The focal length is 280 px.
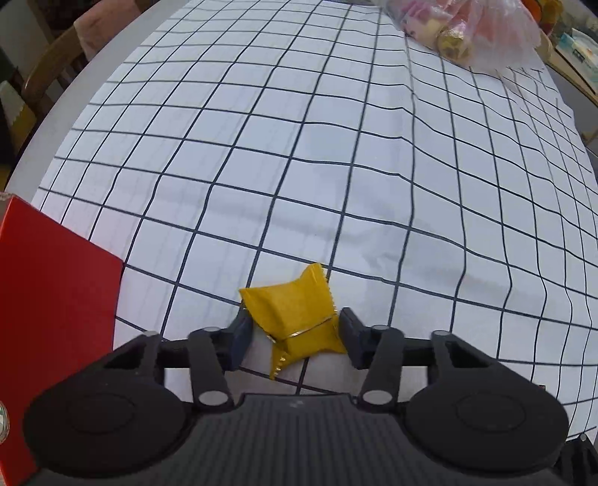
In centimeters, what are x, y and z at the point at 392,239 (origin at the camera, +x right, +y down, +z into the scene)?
(6.5, -0.6, 18.2)

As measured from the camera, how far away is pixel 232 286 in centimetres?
17.4

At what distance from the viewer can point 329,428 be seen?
5.0 cm

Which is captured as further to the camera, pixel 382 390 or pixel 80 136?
pixel 80 136

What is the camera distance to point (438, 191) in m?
0.196

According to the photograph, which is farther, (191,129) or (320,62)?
(320,62)

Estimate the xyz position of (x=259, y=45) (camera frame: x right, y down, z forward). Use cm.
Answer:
(-4.2, -23.3, 25.6)

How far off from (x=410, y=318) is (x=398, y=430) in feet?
0.429

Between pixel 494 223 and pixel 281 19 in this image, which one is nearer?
pixel 494 223

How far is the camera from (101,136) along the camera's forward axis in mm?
217

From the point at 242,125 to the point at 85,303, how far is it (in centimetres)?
18.1

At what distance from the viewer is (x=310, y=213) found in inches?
7.47

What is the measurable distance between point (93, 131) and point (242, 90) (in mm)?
167

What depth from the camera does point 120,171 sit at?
203 millimetres

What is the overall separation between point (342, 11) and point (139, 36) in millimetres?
310

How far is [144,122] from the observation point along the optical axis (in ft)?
0.721

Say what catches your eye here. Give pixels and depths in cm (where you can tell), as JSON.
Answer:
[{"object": "small yellow snack packet", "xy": [295, 310], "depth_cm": 15.2}, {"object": "red box", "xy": [48, 299]}, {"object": "checked tablecloth", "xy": [299, 168], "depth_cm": 20.1}, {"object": "wooden chair", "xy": [56, 56]}]

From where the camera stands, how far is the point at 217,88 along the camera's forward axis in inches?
9.13
